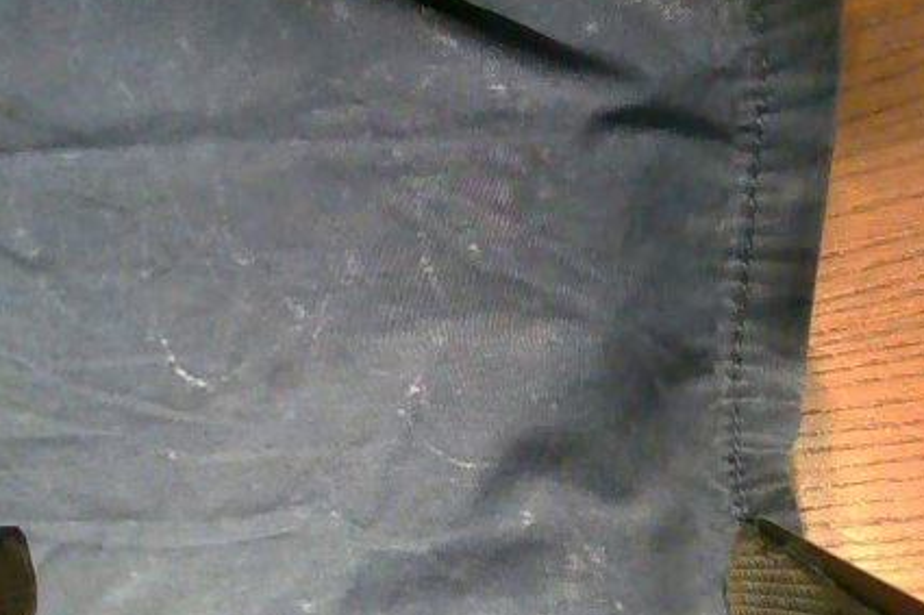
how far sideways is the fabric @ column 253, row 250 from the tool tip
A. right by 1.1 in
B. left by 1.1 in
B. left by 1.1 in
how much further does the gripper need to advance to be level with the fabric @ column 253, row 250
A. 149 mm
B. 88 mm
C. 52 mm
B. 88 mm
